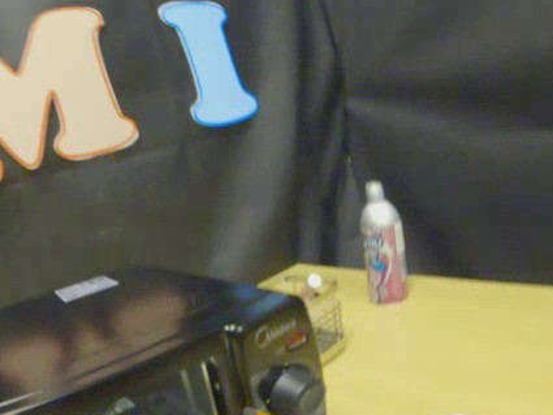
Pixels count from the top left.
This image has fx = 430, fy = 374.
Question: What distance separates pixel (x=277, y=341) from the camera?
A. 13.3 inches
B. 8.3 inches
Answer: B. 8.3 inches

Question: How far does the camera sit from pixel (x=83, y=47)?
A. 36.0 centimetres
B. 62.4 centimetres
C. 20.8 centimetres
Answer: B. 62.4 centimetres

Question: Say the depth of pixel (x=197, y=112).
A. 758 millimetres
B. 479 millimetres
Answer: A. 758 millimetres

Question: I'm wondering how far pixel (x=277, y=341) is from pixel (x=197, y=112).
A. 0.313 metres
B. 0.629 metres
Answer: B. 0.629 metres

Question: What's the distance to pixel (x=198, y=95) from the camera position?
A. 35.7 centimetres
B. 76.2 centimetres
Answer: B. 76.2 centimetres

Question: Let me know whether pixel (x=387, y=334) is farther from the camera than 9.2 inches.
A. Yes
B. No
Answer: A. Yes

